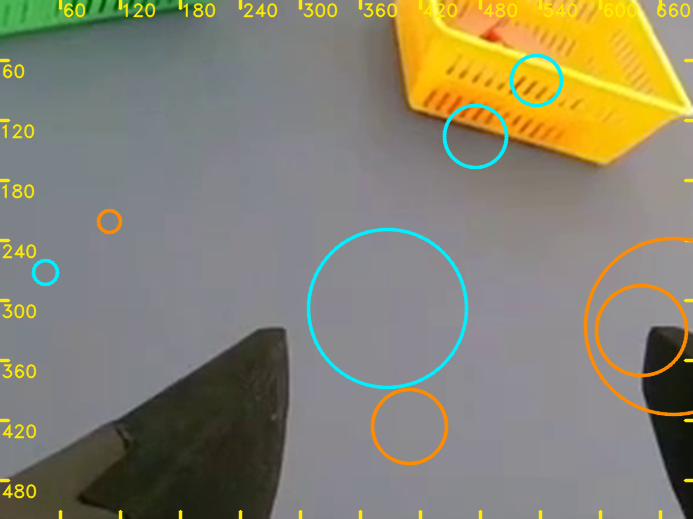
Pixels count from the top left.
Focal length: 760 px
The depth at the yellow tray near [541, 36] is 44.6 cm.
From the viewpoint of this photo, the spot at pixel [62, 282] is 24.9 cm away.
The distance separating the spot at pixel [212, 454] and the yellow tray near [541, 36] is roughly 42.2 cm.
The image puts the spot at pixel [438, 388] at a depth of 28.1 cm.
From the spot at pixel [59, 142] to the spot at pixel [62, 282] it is 6.3 cm.
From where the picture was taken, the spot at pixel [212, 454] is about 7.5 cm away.
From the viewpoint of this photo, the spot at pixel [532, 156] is 39.4 cm away.
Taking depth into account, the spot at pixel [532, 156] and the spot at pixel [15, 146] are 24.6 cm apart.
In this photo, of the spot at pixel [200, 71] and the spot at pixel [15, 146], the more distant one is the spot at pixel [200, 71].
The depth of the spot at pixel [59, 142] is 28.3 cm.
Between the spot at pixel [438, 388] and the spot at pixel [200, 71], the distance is 17.1 cm.
